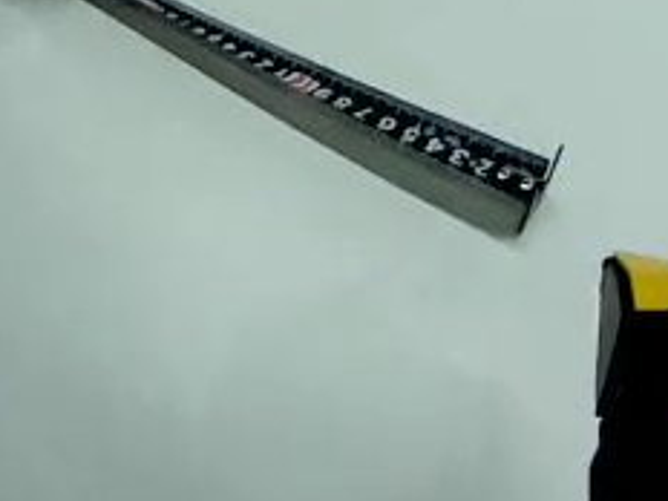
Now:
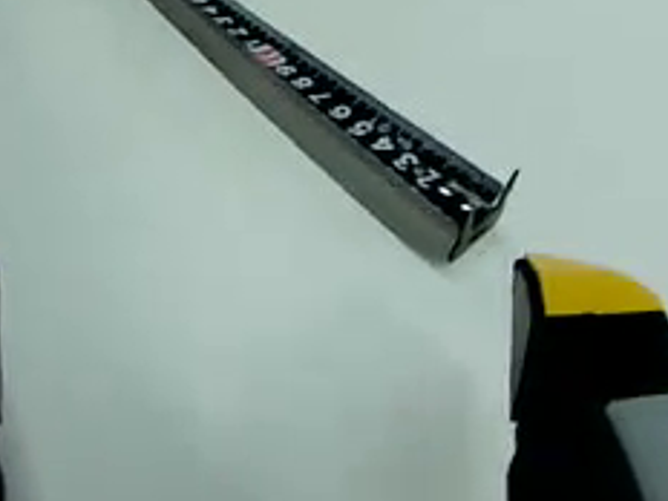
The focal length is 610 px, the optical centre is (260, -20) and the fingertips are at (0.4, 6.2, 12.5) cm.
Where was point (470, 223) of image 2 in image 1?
[534, 199]
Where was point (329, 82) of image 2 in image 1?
[367, 97]
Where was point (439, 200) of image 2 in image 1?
[499, 184]
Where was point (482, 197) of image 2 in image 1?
[534, 174]
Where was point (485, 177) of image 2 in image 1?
[531, 155]
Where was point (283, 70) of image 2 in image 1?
[320, 94]
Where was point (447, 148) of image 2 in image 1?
[492, 137]
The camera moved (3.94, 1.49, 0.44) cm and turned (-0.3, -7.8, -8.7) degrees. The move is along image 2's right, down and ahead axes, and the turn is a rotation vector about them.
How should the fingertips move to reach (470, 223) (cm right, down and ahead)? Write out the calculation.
Match in image 1: (534, 199)
Lens distortion: too large to triangulate
Estimated depth ≈ 16.3 cm
Right of the camera ≈ 6.2 cm
Down from the camera ≈ 7.2 cm
Offset = (right, down, depth) - fingertips = (6.2, 7.2, 16.3) - (0.4, 6.2, 12.5) = (5.8, 1.0, 3.8) cm
Between the fingers? no
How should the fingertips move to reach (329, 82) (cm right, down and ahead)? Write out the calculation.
Match in image 1: (367, 97)
Lens distortion: small
With the camera's turn undone = (367, 97) rotated by (0.3, 7.8, 8.7) degrees = (435, 119)
Disparity in x = 435 - 329 = 106 px
Pixels from centre = 435 - 260 = 175 px
Depth = (focal length × move right - pixels from centre × move ahead) / disparity = (610 × 3.94 - 175 × 0.44) / 106 = (2403.4 - 77) / 106 = 2326.4 / 106 = 21.9 cm
Right of the camera = (x - centre x) × depth / focal length = (329 - 260) × 21.9 / 610 = 2.5 cm
Down from the camera = (y - centre y) × depth / focal length = (82 - (-20)) × 21.9 / 610 = 3.7 cm
Offset = (right, down, depth) - fingertips = (2.5, 3.7, 21.9) - (0.4, 6.2, 12.5) = (2.1, -2.5, 9.4) cm
Between the fingers? no
